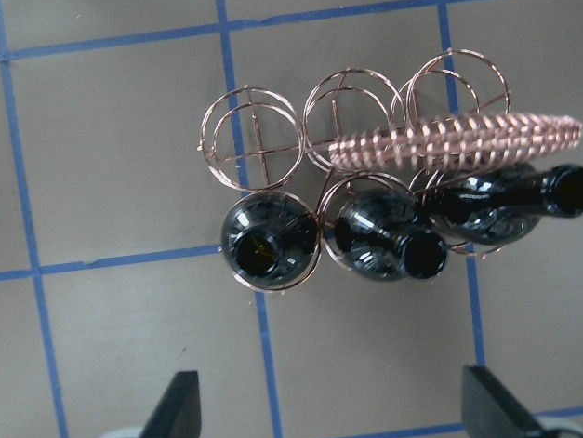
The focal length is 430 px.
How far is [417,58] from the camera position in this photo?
46.0cm

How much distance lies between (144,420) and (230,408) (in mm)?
99

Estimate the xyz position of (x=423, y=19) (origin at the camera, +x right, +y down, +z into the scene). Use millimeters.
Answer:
(142, -214, 457)

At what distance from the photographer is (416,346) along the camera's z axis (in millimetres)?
481

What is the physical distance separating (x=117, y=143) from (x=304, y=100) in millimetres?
209

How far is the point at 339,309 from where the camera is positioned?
1.574 ft

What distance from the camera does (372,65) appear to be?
462 millimetres

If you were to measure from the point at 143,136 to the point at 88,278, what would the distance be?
0.170 meters

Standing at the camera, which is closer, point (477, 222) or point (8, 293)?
point (477, 222)

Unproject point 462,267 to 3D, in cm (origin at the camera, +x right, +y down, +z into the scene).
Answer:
(19.0, 5.4, 47.4)

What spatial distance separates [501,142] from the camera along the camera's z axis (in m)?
0.154

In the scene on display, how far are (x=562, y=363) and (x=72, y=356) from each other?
0.555 metres

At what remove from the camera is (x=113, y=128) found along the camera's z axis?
1.545 ft

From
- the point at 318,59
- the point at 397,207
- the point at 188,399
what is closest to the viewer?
the point at 188,399

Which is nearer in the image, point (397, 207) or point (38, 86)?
point (397, 207)

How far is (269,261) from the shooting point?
0.728 feet

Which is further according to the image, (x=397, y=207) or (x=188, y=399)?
(x=397, y=207)

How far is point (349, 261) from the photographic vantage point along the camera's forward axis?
1.052 feet

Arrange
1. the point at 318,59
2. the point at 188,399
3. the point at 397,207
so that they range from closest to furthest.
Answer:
the point at 188,399 < the point at 397,207 < the point at 318,59

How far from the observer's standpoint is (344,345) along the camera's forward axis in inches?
19.00

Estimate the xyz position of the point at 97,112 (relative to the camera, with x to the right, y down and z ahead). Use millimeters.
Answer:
(-212, -117, 470)

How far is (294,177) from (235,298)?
0.494ft

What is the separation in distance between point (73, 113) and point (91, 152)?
0.149ft
